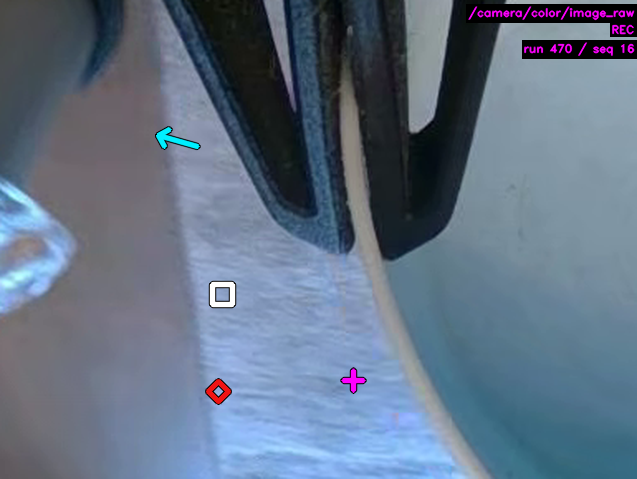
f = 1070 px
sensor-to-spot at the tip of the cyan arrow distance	1.08 metres
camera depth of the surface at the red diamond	1.36 metres
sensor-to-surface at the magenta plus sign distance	1.31 metres
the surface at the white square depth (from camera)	1.24 metres
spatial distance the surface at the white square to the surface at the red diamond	0.18 metres
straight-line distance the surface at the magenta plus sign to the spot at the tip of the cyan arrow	0.41 metres
